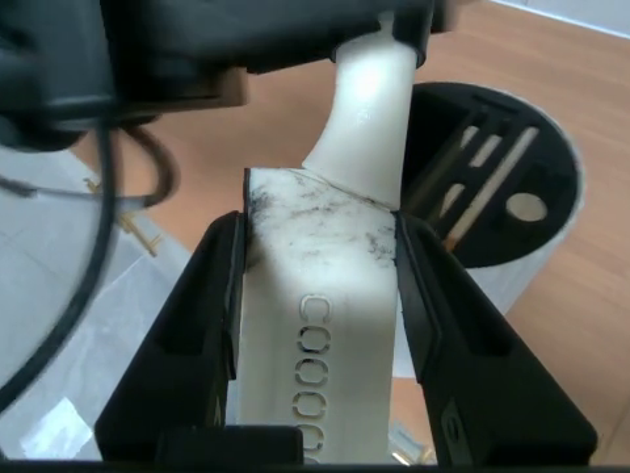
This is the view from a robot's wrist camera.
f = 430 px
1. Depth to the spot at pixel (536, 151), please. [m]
About 0.269 m
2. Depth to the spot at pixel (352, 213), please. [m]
About 0.134 m
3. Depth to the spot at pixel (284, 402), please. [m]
About 0.130 m
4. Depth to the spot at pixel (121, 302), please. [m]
About 1.371 m
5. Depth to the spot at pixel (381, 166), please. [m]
About 0.134 m
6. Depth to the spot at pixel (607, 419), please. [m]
About 0.370 m
